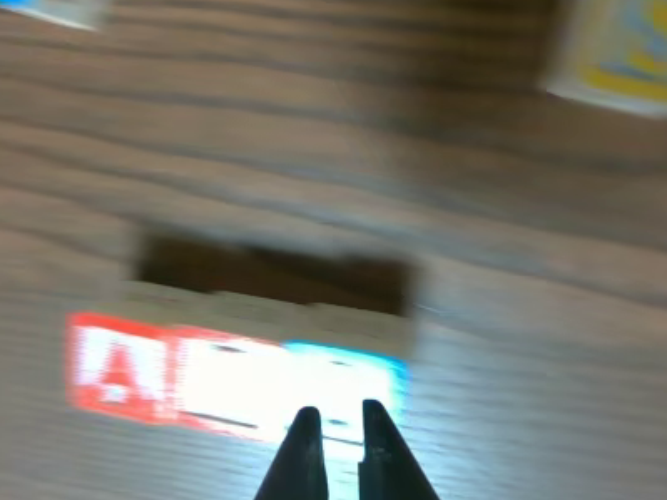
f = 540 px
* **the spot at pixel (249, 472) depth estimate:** 18.1 cm
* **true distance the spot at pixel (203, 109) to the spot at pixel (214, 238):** 3.8 cm
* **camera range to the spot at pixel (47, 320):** 18.1 cm
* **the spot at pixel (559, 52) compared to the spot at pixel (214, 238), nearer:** The spot at pixel (559, 52)
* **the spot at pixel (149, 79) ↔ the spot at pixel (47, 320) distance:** 8.8 cm
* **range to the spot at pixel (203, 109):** 15.7 cm
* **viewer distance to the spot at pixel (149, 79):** 15.8 cm
